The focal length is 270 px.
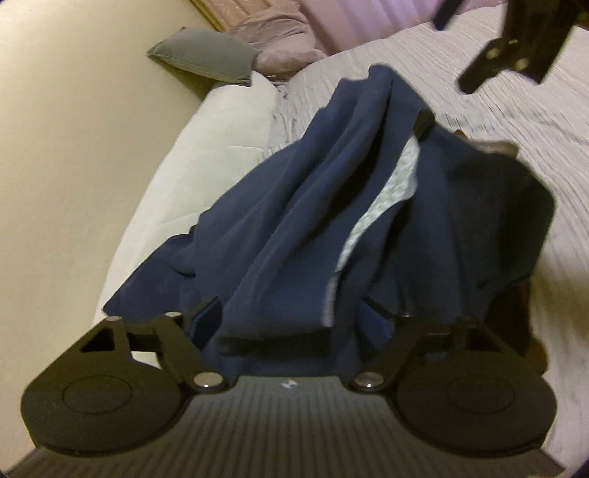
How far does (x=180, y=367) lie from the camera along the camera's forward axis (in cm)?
6.6

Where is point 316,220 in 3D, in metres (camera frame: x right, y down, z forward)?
(0.017, -0.011, 0.178)

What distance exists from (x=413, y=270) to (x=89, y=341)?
7.58 inches

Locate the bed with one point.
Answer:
[533,121]

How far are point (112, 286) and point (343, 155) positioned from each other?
445 mm

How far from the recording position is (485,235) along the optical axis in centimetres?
15.9

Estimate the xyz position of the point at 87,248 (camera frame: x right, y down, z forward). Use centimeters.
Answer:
(-42.3, 2.2, 45.4)

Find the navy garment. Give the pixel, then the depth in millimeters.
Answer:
[353,205], 193 millimeters

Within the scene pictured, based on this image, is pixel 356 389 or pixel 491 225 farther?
pixel 491 225

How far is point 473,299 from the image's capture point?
0.524ft

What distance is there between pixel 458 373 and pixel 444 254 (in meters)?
0.137

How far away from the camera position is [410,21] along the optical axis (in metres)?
1.187

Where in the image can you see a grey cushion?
(206, 61)

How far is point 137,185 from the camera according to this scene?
0.647 metres

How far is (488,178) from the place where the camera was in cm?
16.5

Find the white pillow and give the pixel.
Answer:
(206,146)

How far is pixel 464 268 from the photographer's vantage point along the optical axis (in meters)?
0.164

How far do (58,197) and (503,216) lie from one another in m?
0.712

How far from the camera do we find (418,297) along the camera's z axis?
17.5 cm

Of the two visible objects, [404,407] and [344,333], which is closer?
[404,407]

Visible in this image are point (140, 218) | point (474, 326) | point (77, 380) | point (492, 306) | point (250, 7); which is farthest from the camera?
point (250, 7)
